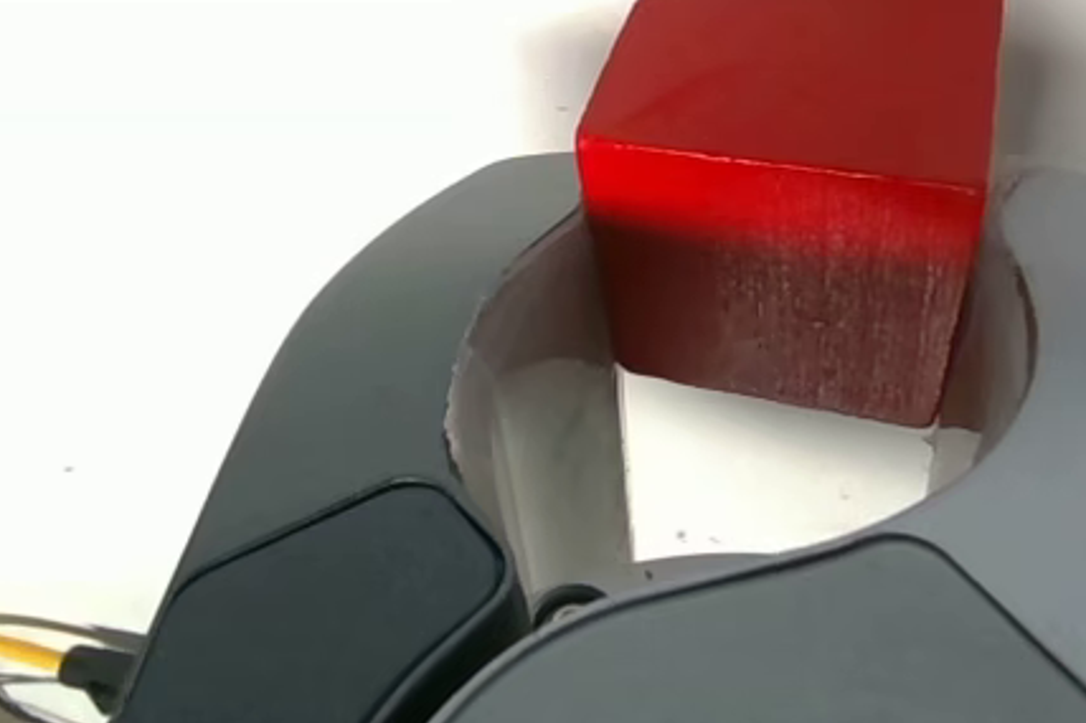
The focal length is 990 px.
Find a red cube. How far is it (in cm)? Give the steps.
Location: (785, 135)
Endpoints: (580, 157), (985, 190)
Size in pixels = √((985 - 580)² + (190 - 157)²) = 406 px
True size ≈ 3.9 cm
Distance = focal length · true size / size in pixels = 990 · 3.9 / 406 = 9.5 cm
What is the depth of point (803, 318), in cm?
10.4
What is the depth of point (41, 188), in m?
0.219
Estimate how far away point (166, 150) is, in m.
0.204
